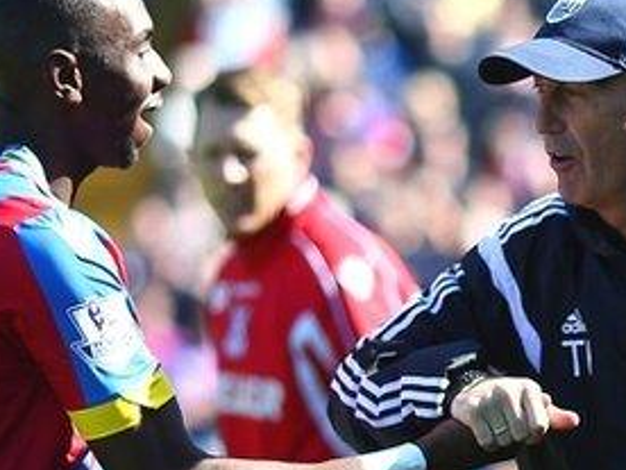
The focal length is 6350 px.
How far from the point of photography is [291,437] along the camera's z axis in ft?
58.7

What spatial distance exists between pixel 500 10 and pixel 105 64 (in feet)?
89.2

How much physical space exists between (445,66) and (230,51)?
1.32 m

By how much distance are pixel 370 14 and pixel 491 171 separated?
8.85 ft

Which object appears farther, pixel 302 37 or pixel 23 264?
pixel 302 37

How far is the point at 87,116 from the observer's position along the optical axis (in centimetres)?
1243

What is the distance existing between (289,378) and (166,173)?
62.6ft

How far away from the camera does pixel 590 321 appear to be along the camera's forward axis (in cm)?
1330

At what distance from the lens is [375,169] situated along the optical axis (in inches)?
1390

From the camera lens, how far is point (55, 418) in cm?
1217

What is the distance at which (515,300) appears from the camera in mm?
13572

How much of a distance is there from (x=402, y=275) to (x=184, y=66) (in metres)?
20.6

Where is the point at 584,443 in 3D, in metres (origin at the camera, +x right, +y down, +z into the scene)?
(0.57, 0.44, 13.27)

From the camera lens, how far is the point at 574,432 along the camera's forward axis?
1330cm

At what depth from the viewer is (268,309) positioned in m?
18.2

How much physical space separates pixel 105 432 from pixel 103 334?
184 millimetres

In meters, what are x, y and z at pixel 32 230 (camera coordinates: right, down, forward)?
(-0.53, -0.01, 11.93)

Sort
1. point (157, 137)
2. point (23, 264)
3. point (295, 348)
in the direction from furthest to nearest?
point (157, 137), point (295, 348), point (23, 264)

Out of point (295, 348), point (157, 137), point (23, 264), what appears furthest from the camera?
point (157, 137)

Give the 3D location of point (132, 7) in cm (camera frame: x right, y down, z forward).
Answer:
(-35, -45, 1249)

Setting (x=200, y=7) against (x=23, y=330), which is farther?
(x=200, y=7)

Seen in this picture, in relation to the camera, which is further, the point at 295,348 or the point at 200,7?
the point at 200,7

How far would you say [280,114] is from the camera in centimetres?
1908
